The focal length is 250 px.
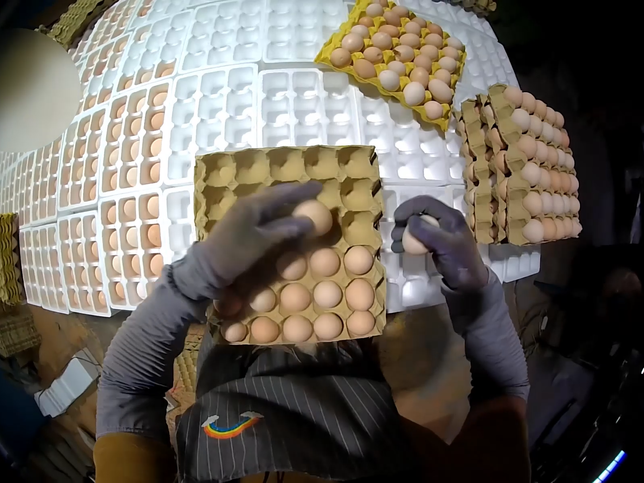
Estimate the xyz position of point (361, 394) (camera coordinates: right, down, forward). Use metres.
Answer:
(0.049, 0.182, 0.252)

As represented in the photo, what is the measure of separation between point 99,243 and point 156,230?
163mm

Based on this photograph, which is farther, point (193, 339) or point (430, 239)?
point (193, 339)

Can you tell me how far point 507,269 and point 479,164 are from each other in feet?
0.957

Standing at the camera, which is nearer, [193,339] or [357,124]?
[357,124]

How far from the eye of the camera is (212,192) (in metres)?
0.330

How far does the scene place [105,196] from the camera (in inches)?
14.22

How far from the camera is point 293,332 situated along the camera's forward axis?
0.341m

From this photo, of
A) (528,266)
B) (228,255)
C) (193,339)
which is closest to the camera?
(228,255)

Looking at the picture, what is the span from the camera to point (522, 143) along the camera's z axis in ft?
0.934

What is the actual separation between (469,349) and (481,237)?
222mm

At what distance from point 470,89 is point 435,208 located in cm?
46.1

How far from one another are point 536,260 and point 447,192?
386 mm

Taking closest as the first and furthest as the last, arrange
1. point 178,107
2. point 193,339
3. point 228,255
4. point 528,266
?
point 228,255
point 178,107
point 528,266
point 193,339

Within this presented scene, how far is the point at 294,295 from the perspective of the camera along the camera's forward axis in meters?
0.346

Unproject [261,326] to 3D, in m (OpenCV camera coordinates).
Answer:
(-0.087, 0.125, 0.341)

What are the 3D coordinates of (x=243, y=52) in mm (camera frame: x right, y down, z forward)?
(-161, -401, 389)

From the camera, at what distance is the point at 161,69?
1.204ft

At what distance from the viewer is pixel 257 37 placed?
0.382 meters

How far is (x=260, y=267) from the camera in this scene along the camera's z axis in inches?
13.14

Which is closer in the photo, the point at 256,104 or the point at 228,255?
the point at 228,255

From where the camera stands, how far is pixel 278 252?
0.337 meters

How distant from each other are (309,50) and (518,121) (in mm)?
433
